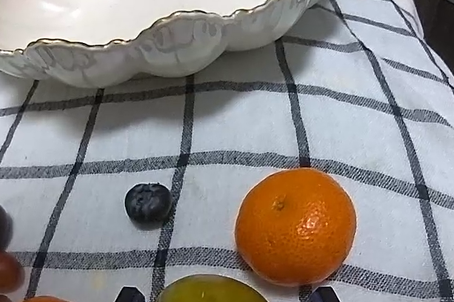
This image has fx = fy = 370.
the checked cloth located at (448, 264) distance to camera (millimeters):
138
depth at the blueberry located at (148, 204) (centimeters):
16.1
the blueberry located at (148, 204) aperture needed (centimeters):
2.2
